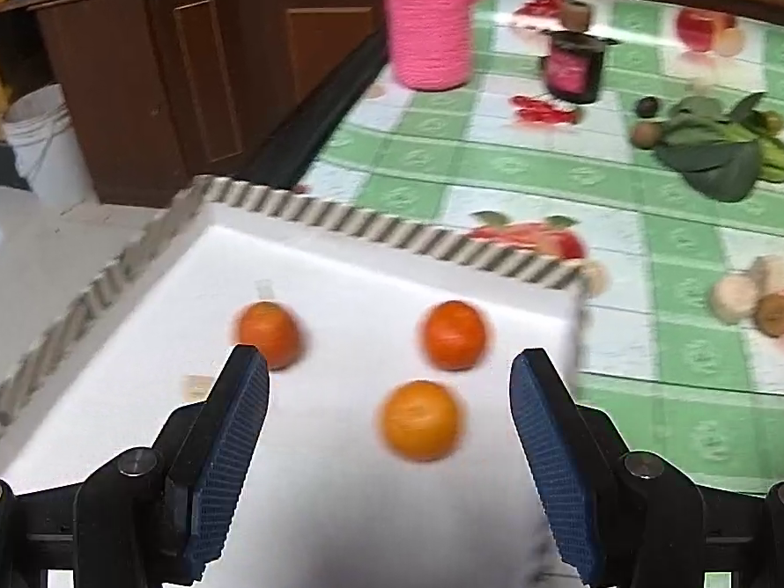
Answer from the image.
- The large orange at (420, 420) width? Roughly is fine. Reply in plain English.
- It's about 31 millimeters across.
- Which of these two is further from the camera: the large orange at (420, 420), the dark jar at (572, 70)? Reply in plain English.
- The dark jar.
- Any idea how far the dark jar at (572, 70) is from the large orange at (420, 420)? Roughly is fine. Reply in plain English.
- roughly 369 millimeters
